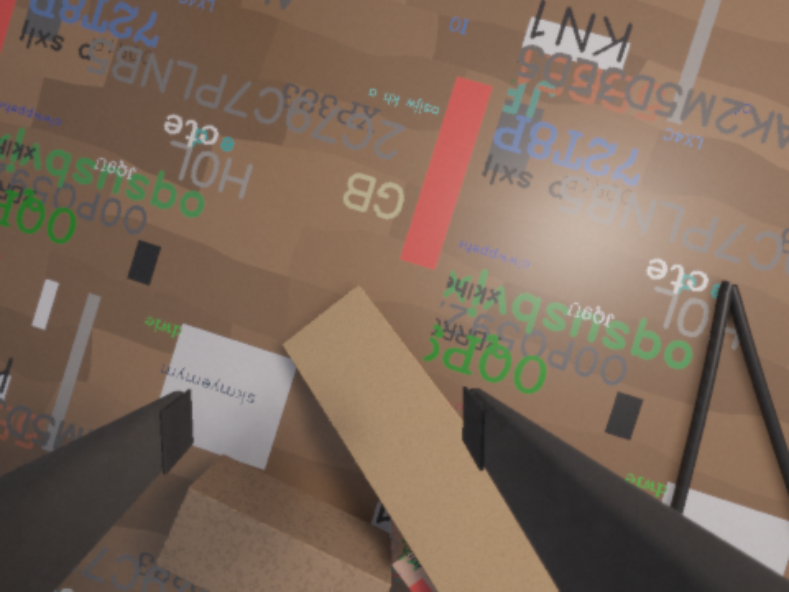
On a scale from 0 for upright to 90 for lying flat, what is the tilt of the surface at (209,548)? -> 90°
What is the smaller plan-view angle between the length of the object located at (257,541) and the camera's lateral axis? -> 24°
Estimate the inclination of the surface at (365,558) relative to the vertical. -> 0°
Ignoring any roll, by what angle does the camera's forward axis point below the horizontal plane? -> 89°
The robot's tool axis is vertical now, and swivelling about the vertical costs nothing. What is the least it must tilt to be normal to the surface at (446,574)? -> 20°
